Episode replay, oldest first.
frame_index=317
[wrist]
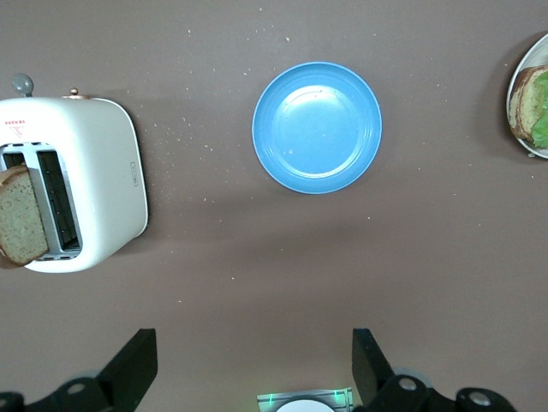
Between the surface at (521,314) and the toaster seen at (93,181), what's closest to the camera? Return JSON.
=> {"estimate": "toaster seen at (93,181)"}
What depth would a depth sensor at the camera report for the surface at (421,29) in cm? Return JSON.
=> {"estimate_cm": 49}
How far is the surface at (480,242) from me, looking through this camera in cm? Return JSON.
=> {"estimate_cm": 58}
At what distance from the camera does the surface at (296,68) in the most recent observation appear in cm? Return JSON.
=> {"estimate_cm": 49}
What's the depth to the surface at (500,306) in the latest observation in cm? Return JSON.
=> {"estimate_cm": 61}
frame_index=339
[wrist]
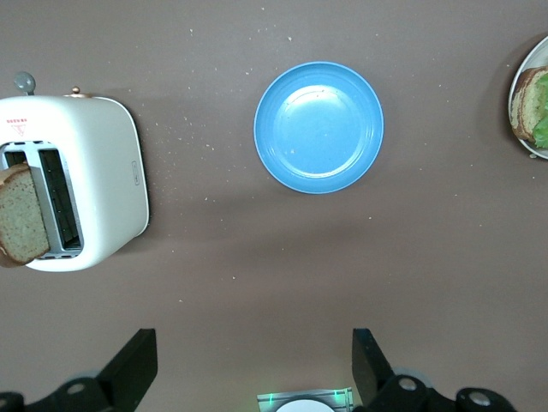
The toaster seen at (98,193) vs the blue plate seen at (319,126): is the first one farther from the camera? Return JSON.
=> {"estimate": false}
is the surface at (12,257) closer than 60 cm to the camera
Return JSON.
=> {"estimate": true}
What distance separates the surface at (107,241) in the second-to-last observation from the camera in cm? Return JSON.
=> {"estimate_cm": 44}
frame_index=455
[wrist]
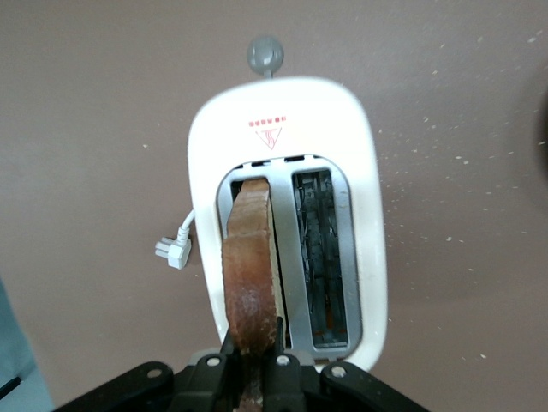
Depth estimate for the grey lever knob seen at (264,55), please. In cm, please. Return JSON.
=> {"estimate_cm": 22}
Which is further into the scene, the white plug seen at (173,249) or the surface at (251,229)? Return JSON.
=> {"estimate": "white plug seen at (173,249)"}
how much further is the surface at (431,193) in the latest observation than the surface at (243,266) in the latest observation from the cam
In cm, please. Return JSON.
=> {"estimate_cm": 23}
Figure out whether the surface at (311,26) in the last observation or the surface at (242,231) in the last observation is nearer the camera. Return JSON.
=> {"estimate": "surface at (242,231) in the last observation"}
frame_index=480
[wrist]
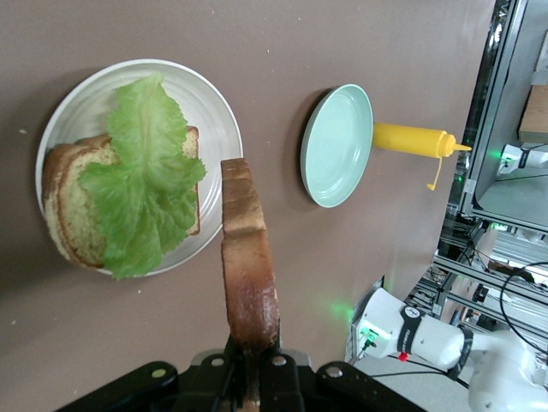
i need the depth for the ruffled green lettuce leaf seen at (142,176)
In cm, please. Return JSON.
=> {"estimate_cm": 29}
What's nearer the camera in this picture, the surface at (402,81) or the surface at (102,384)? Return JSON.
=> {"estimate": "surface at (102,384)"}
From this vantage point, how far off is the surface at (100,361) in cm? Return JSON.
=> {"estimate_cm": 35}
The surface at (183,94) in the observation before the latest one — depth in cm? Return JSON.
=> {"estimate_cm": 37}
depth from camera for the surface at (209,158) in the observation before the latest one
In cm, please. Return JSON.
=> {"estimate_cm": 22}
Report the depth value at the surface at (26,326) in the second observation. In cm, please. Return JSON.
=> {"estimate_cm": 65}
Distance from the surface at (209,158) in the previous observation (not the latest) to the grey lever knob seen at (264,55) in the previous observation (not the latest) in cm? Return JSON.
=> {"estimate_cm": 8}
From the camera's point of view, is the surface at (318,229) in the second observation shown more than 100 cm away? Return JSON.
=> {"estimate": false}
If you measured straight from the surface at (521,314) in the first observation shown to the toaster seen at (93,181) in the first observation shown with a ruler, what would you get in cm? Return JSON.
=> {"estimate_cm": 76}
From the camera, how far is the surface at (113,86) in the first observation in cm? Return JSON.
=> {"estimate_cm": 52}
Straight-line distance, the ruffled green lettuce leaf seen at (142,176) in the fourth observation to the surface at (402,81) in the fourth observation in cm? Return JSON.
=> {"estimate_cm": 64}
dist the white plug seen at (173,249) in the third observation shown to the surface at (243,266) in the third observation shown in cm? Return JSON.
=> {"estimate_cm": 27}
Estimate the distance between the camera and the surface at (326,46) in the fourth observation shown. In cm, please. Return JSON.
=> {"estimate_cm": 49}
